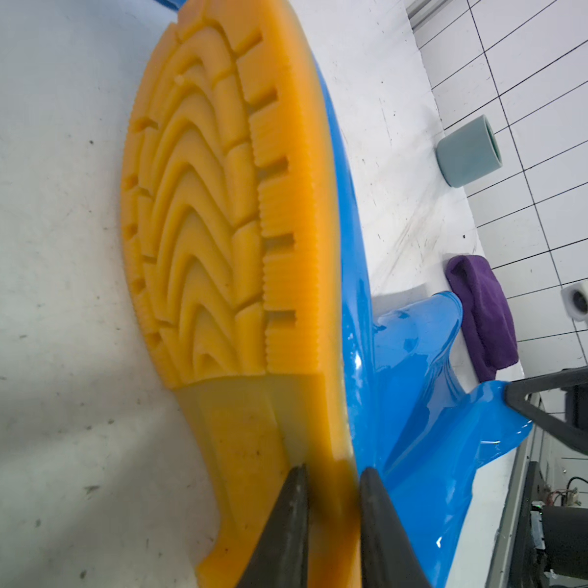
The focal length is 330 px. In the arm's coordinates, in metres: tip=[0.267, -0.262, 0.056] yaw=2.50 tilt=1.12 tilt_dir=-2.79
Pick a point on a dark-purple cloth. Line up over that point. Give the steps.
Dark-purple cloth: at (474, 284)
Spot straight below the gripper: (225, 471)
Error right in the image ≈ 0.297 m
Error up in the image ≈ 0.159 m
Image right, in the arm's axes = (cos(yaw), sin(yaw)) = (cos(2.50), sin(2.50)) = (-0.801, 0.598)
Image up, in the arm's axes = (-sin(yaw), cos(yaw)) = (-0.598, -0.801)
Move = error right × image right + error up × image up = 0.297 × (-0.801, 0.598) + 0.159 × (-0.598, -0.801) = (-0.333, 0.050) m
Goal = tip + move = (0.267, -0.262) + (-0.333, 0.050) = (-0.066, -0.212) m
Distance to move = √((-0.333)² + 0.050²) = 0.337 m
Lined up to begin with (within 0.02 m)? 0.337 ≥ 0.02, so no
